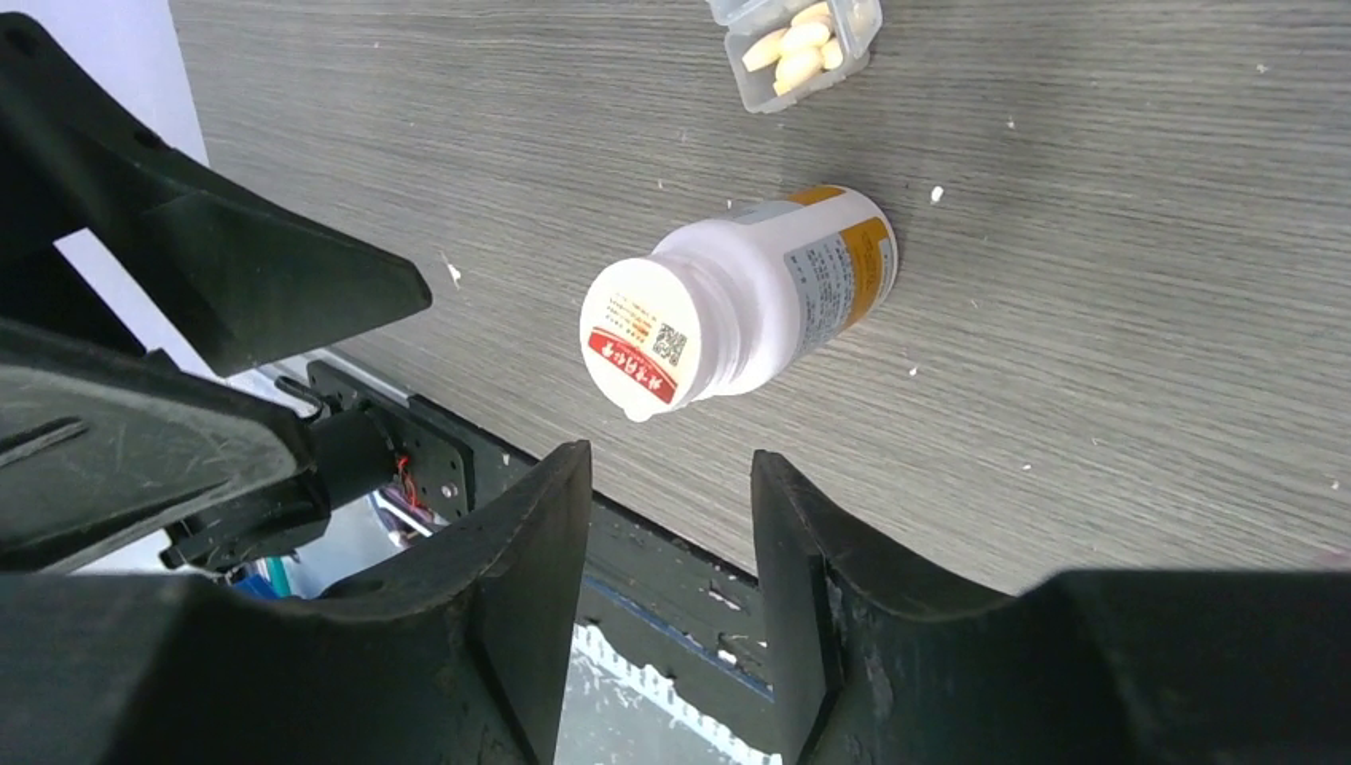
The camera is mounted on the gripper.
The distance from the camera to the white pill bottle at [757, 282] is 17.4 cm.
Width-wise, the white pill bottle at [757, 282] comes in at 4.6 cm.
